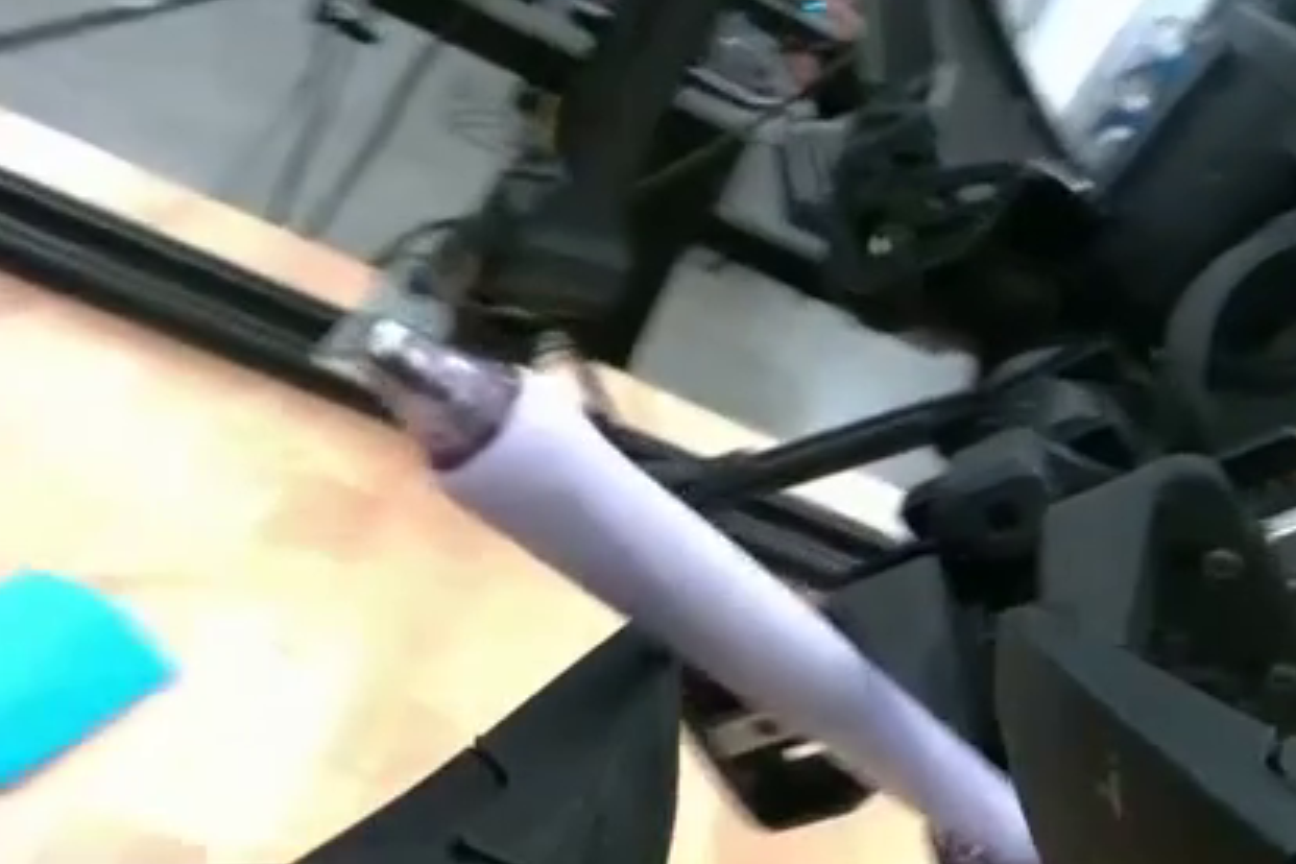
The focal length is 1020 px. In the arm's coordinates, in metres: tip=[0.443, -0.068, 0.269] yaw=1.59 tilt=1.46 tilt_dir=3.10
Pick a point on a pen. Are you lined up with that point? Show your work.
Pen: at (668, 571)
Going straight down, the gripper lands: below the picture
Offset right in the picture: about -0.022 m
Offset up in the picture: about -0.012 m, after correcting for the viewing angle (in raw pixels, the point is above the landing spot)
Picture right, in the arm's axes = (cos(yaw), sin(yaw)) = (cos(1.59), sin(1.59)) = (-0.019, 1.000)
Picture up, in the arm's axes = (-sin(yaw), cos(yaw)) = (-1.000, -0.019)
Move = offset right * picture right + offset up * picture up = -0.022 * (-0.019, 1.000) + (-0.012) * (-1.000, -0.019) = (0.012, -0.022) m
Target = tip + move = (0.443, -0.068) + (0.012, -0.022) = (0.455, -0.090) m
Distance to move = sqrt(0.012^2 + (-0.022)^2) = 0.025 m
Lined up (within 0.02 m)? 0.025 >= 0.02, so no
